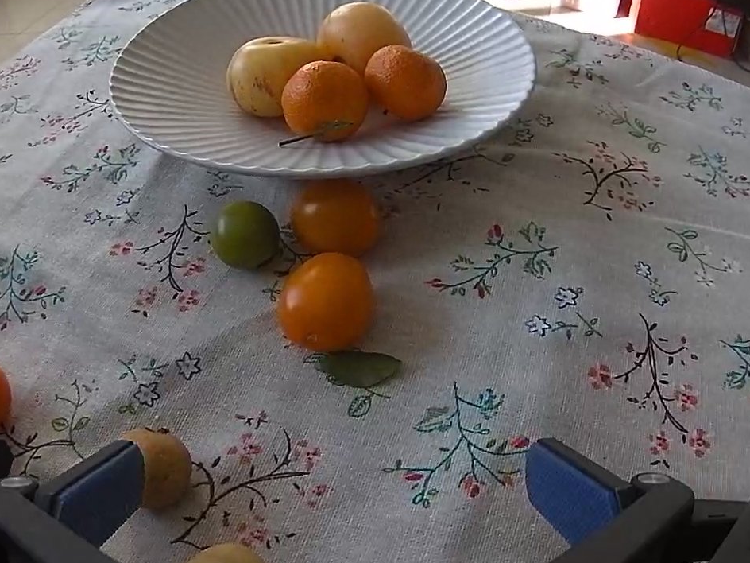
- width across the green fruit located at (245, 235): 0.027 m
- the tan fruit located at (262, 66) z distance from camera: 0.257 m
